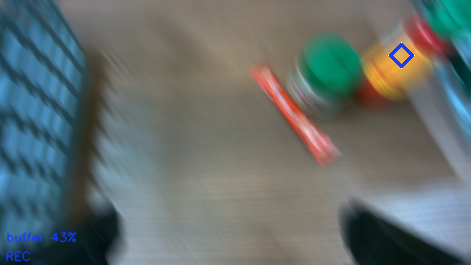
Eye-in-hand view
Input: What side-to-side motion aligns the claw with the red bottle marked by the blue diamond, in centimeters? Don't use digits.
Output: right nineteen centimetres
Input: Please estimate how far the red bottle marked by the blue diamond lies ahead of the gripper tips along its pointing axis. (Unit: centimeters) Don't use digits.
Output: twenty-one centimetres
